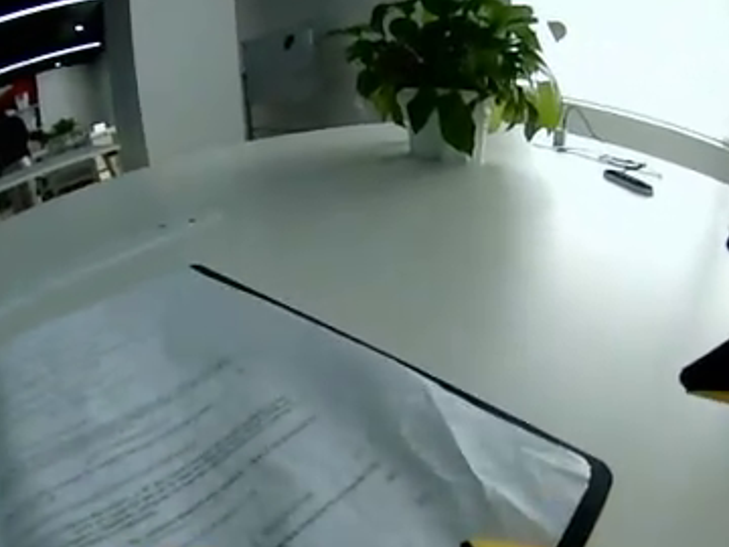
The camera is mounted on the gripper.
**Give the depth of point column 343, row 347 relative to the camera.
A. 593 millimeters
B. 208 millimeters
C. 351 millimeters
D. 999 millimeters**
B

**Any idea how far point column 132, row 282 is from point column 110, row 371?
A. 261 millimeters
B. 139 millimeters**
B

**depth of point column 110, row 371
A. 103 millimeters
B. 190 millimeters**
B

**From the camera's point of view, which is nearer: point column 588, row 331 or point column 693, row 302?
A. point column 588, row 331
B. point column 693, row 302**
A

**What's the range from the camera to point column 132, row 282?
A. 144 millimeters
B. 67 millimeters
C. 310 millimeters**
C

**How far back from the lens is point column 124, row 118?
A. 2431 millimeters
B. 4330 millimeters**
A

**In this picture, how far from the camera is point column 687, row 266?
A. 126 millimeters
B. 345 millimeters
C. 209 millimeters
D. 571 millimeters**
B

**Estimate how far point column 693, row 302 lies from point column 687, row 266 in the physical scene.
A. 168 millimeters
B. 98 millimeters
C. 57 millimeters**
B

